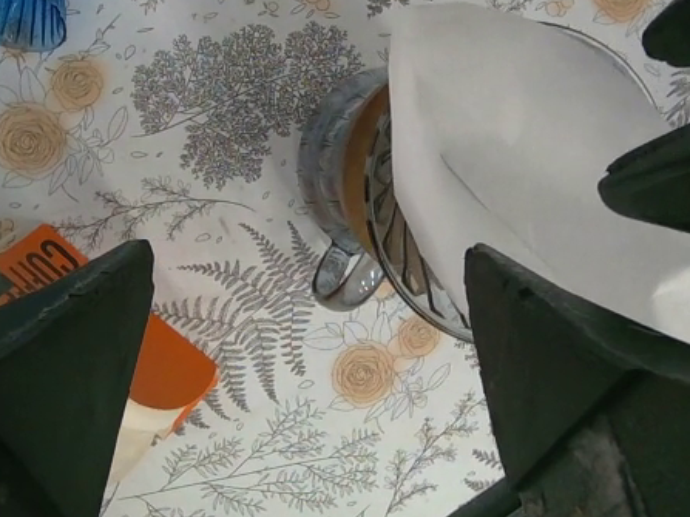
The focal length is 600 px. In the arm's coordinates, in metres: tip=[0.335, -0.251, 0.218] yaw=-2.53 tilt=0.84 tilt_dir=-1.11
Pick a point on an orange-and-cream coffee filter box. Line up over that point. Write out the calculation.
Orange-and-cream coffee filter box: pixel (167, 391)
Spot straight below the gripper: (249, 196)
Gap right in the picture ≈ -0.043 m
Gap up in the picture ≈ -0.091 m
Picture right, in the arm's axes = (cos(yaw), sin(yaw)) = (cos(-2.53), sin(-2.53)) = (-0.819, -0.574)
Picture up, in the arm's axes = (-sin(yaw), cos(yaw)) = (0.574, -0.819)
Move = gap right · picture right + gap up · picture up = -0.043 · (-0.819, -0.574) + (-0.091) · (0.574, -0.819) = (-0.017, 0.099) m
Target = tip + move = (0.335, -0.251) + (-0.017, 0.099) = (0.318, -0.152) m
Length of the move = √((-0.017)² + 0.099²) = 0.100 m
Lined up already (within 0.02 m)? 0.100 ≥ 0.02, so no
